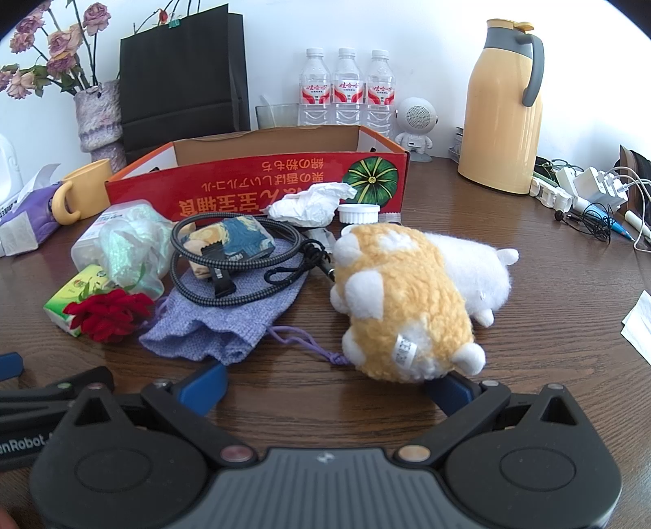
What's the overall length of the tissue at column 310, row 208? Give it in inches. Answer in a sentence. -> It measures roughly 2.8 in.
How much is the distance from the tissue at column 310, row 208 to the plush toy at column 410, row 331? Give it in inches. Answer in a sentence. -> I'd say 7.1 in.
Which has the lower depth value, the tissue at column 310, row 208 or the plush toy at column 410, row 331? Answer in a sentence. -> The plush toy sits closer.
